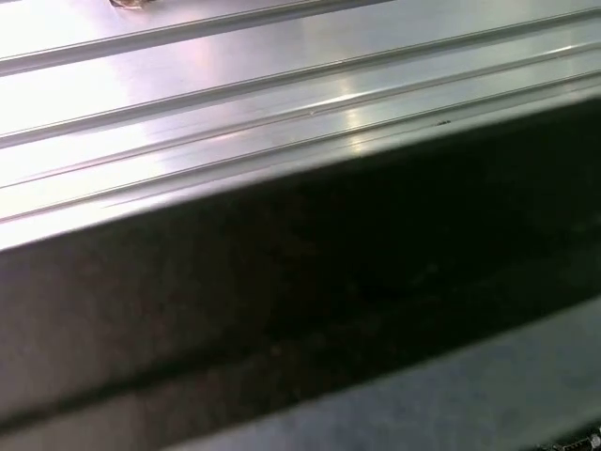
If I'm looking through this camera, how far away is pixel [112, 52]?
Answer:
About 192 mm.
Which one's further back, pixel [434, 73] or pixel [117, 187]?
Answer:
Pixel [434, 73].
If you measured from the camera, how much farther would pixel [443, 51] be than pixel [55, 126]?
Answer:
About 30 mm.
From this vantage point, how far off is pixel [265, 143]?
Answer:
About 197 mm.
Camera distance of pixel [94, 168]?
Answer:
About 185 mm.
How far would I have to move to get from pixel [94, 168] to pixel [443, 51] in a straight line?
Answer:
About 202 mm.
